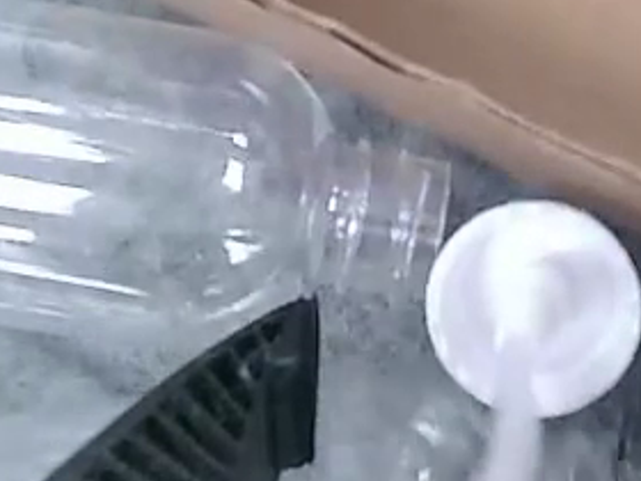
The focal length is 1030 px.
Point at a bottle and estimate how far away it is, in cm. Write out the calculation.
Location: (10, 163)
Endpoints: (19, 325), (66, 10)
Apparent span = sqrt((66 - 19)^2 + (325 - 10)^2) = 318 px
Real span: about 4.9 cm
Depth = focal length * real span / apparent span = 1030 * 4.9 / 318 = 15.9 cm
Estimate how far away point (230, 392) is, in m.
0.113
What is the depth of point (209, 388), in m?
0.113
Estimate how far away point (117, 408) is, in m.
0.156
